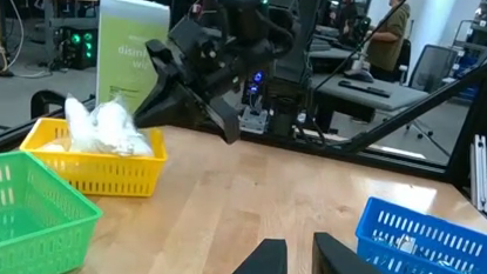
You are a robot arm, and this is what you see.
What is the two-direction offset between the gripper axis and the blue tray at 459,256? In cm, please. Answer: 22 centimeters right / 18 centimeters down
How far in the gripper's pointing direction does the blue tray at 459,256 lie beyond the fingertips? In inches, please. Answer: 11 inches
